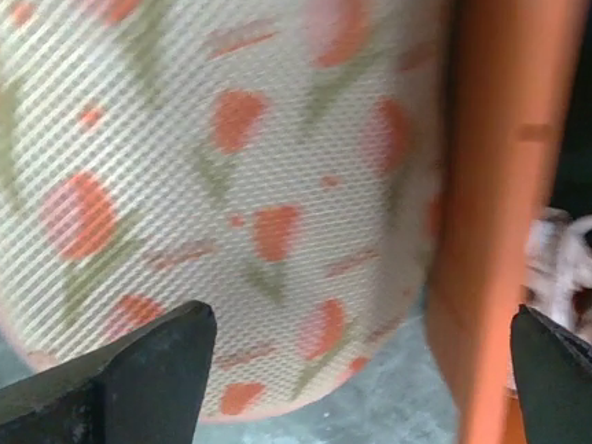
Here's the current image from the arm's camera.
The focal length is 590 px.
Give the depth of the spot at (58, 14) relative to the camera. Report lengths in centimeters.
17.1
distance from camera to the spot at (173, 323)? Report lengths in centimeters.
13.0
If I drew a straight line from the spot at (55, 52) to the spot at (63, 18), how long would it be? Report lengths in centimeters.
1.0
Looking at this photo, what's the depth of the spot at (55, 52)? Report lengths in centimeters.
17.7
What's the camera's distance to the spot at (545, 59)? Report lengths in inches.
6.2
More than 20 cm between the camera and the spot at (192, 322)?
nope
